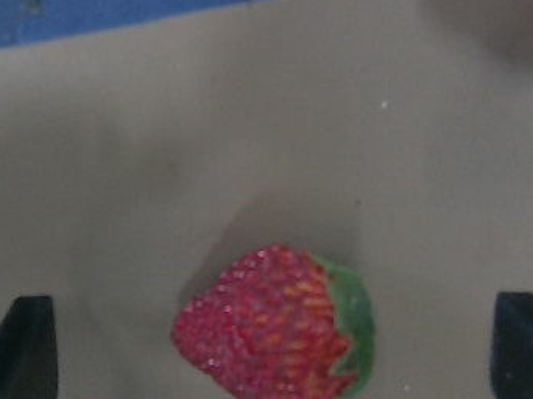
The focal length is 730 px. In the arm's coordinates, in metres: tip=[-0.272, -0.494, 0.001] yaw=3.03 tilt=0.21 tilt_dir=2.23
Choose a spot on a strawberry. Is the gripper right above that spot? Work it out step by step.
Strawberry: at (281, 332)
Spot straight below the gripper: (272, 313)
Offset right in the image: about -0.004 m
Offset up in the image: about 0.014 m, after correcting for the viewing angle (in raw pixels, the point is below the landing spot)
Image right, in the arm's axes = (cos(yaw), sin(yaw)) = (cos(3.03), sin(3.03)) = (-0.994, 0.111)
Image up, in the arm's axes = (-sin(yaw), cos(yaw)) = (-0.111, -0.994)
Move = offset right * image right + offset up * image up = -0.004 * (-0.994, 0.111) + 0.014 * (-0.111, -0.994) = (0.002, -0.014) m
New position = tip + move = (-0.272, -0.494) + (0.002, -0.014) = (-0.270, -0.508) m
Length of the move = sqrt(0.002^2 + (-0.014)^2) = 0.014 m
Lined up (within 0.02 m)? 0.014 < 0.02, so yes
